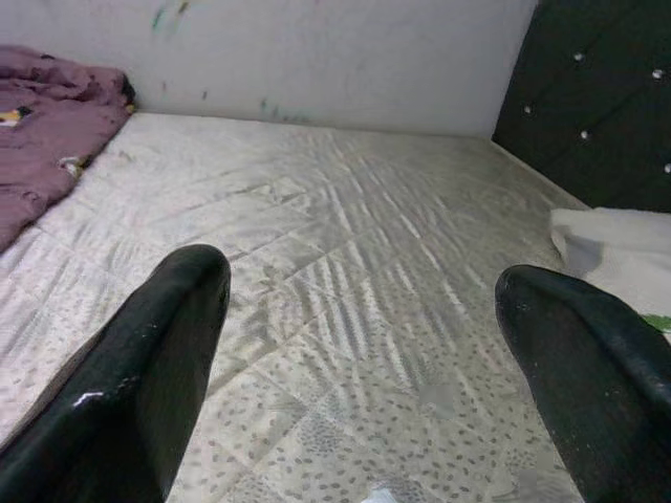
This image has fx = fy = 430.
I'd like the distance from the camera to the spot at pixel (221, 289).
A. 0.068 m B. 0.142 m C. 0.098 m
C
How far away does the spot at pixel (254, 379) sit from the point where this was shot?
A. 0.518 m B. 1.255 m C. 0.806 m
A
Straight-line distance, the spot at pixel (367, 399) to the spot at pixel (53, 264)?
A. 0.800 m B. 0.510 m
B
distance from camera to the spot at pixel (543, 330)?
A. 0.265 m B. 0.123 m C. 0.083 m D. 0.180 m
C
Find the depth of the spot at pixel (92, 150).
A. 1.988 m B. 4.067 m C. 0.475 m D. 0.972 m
D
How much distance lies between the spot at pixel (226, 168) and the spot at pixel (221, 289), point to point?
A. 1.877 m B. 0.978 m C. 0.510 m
B
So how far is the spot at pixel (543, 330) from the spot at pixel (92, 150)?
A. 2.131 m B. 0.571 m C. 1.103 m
C
